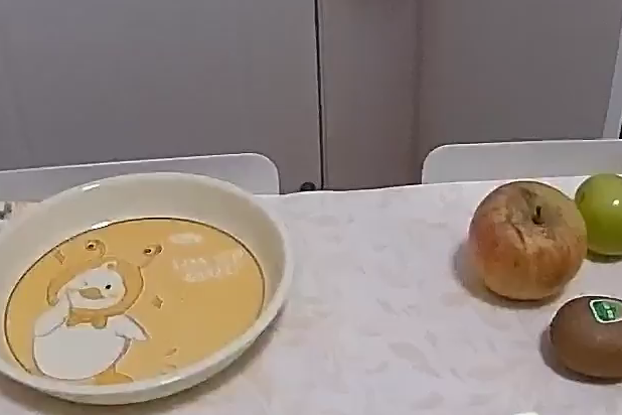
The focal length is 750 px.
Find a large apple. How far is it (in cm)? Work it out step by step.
Position in the image: (528, 232)
Edges: (528, 181), (528, 300)
Span in the image = 300 - 181 = 119 px
Physical span ~ 7.0 cm
Distance = focal length * physical span / span in the image = 750 * 7.0 / 119 = 44.1 cm
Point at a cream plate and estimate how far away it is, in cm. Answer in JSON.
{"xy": [131, 286], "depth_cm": 46.5}
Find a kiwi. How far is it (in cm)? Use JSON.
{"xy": [601, 336], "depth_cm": 36.8}
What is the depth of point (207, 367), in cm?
37.0
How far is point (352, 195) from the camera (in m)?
0.529
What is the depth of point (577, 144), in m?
0.509
